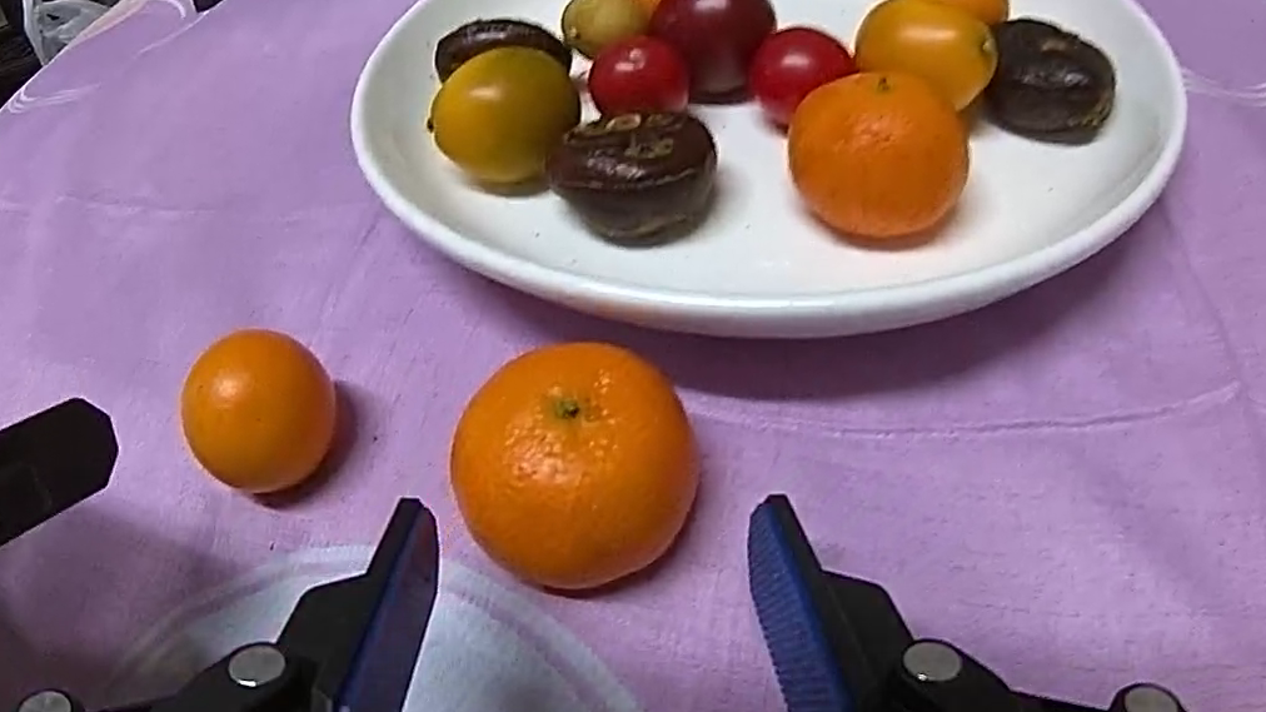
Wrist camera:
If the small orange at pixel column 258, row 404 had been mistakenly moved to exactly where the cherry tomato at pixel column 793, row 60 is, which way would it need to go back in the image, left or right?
left
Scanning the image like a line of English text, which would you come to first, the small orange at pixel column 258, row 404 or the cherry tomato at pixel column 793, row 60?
the small orange
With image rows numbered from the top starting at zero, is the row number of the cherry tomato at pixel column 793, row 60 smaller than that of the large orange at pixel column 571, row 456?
yes
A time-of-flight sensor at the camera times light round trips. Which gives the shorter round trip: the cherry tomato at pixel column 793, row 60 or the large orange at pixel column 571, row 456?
the large orange
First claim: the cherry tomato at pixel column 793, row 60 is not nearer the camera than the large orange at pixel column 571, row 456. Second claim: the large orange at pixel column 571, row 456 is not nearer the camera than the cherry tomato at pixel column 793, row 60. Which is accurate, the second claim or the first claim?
the first claim
